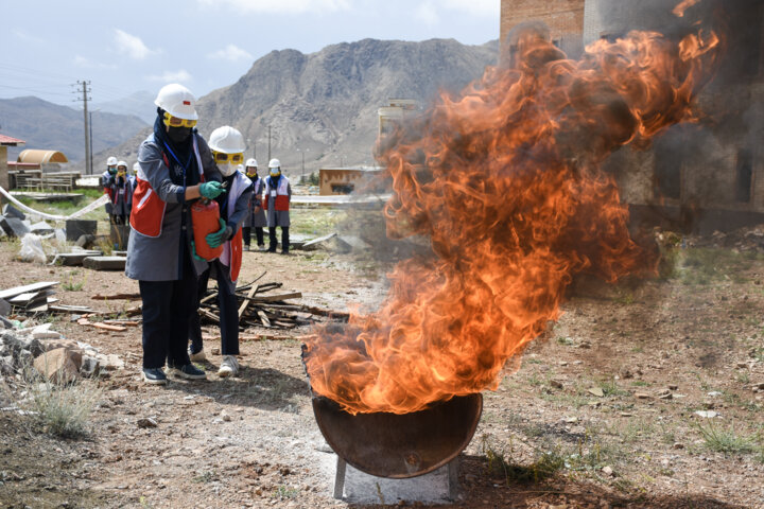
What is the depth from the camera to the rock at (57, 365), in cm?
511.7
